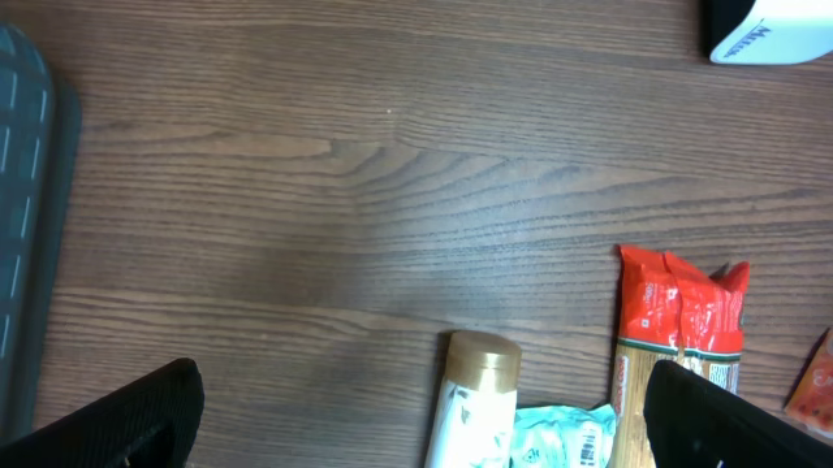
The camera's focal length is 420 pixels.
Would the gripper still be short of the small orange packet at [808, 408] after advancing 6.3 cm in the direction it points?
yes
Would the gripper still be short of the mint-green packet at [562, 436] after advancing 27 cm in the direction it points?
no
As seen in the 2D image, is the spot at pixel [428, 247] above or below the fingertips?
above
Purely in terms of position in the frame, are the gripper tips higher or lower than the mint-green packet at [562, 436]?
higher
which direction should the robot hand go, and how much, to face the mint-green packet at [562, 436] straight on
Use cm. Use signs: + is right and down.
(9.8, 17.2)
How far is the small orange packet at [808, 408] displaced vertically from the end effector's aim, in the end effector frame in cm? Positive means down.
17.7
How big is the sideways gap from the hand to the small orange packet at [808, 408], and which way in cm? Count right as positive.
28.6
